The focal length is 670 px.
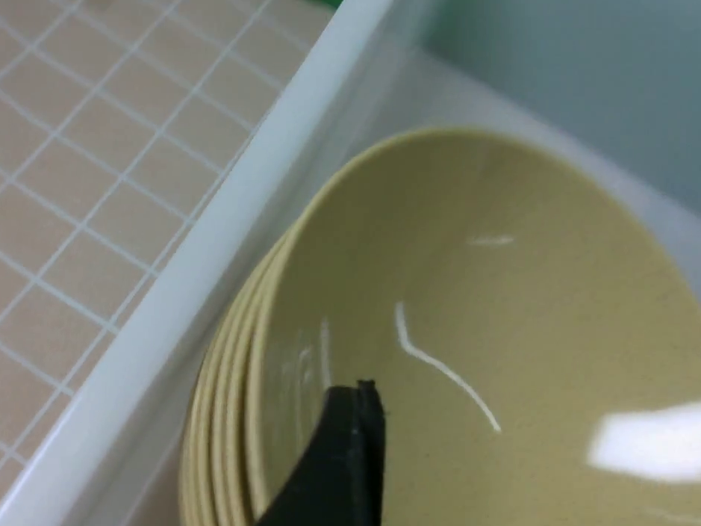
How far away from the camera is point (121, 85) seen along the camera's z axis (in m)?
0.438

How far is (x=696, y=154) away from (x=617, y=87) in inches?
2.93

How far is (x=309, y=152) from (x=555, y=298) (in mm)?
130

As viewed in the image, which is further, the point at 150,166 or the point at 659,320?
the point at 150,166

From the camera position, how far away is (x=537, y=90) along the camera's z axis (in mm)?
507

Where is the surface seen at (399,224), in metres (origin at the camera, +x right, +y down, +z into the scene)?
(0.020, -0.016, 0.279)

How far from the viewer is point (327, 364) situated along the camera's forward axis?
27.3 centimetres

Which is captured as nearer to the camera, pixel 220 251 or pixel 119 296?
pixel 220 251

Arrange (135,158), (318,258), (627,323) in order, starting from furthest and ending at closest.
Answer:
1. (135,158)
2. (627,323)
3. (318,258)

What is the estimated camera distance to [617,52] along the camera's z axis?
45.9 centimetres

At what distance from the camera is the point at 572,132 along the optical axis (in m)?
0.520

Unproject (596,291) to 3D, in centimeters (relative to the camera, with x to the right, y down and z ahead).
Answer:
(11.1, 1.3, 31.2)

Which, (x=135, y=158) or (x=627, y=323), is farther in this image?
(x=135, y=158)

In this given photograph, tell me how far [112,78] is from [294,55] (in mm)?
130

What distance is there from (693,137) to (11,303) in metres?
0.453

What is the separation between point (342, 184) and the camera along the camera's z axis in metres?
0.244

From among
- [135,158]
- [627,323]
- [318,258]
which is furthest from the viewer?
[135,158]

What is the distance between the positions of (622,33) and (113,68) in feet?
1.088

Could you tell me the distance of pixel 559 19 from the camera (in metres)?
0.457

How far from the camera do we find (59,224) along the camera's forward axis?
391mm

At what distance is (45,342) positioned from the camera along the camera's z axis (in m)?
0.363

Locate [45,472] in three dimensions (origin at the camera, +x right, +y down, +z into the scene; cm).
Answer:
(-9.9, 6.8, 21.4)

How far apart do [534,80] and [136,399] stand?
1.260 feet
